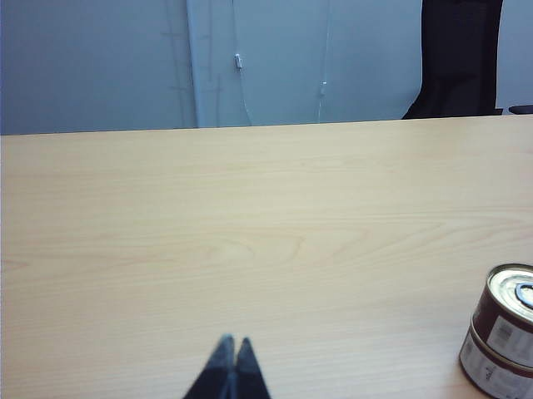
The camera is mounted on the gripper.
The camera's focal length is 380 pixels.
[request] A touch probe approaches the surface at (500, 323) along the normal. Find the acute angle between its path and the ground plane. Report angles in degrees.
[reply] ~11 degrees.
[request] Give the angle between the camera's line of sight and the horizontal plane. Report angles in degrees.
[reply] ~29 degrees.
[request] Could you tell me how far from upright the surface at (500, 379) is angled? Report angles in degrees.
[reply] ~2 degrees.
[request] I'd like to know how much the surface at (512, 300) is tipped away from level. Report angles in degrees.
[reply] ~4 degrees.
